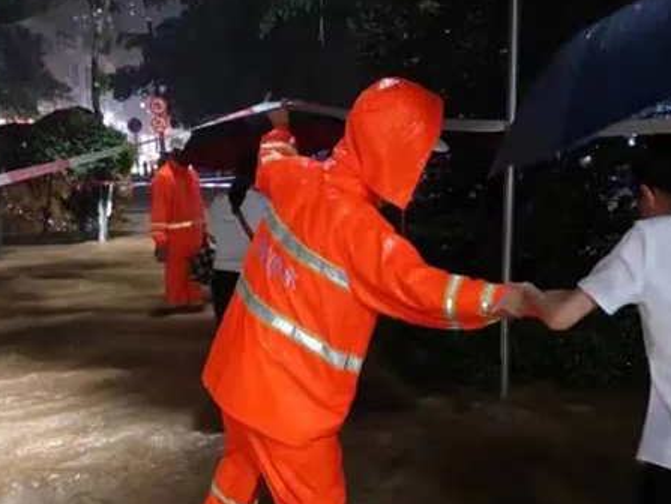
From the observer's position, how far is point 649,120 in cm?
700

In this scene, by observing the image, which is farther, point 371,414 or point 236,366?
point 371,414

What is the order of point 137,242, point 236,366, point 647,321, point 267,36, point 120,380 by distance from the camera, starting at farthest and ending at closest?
1. point 267,36
2. point 137,242
3. point 120,380
4. point 236,366
5. point 647,321

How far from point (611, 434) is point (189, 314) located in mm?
5228

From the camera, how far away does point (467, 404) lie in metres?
6.72

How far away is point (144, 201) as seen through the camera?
30.4 metres

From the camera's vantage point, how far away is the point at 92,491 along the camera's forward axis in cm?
539

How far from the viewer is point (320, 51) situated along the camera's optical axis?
1388 inches

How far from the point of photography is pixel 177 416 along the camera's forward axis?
22.0 feet

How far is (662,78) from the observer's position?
2.95 metres

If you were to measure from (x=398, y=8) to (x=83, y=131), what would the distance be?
12.2 metres

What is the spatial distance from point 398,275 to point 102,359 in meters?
5.52

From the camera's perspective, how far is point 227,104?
135 feet

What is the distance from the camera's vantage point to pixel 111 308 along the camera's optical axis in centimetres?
1109

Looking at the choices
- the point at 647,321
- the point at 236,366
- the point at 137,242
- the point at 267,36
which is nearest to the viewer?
the point at 647,321

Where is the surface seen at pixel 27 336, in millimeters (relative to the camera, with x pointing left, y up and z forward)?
(2564, -709, 9534)

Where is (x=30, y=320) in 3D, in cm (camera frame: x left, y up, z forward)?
(277, -62, 1039)

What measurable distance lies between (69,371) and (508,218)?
358 centimetres

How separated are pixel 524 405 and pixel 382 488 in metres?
1.64

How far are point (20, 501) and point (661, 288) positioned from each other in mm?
3479

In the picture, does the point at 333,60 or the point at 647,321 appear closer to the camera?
the point at 647,321

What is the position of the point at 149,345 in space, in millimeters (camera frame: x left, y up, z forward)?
(1473, -744, 9044)
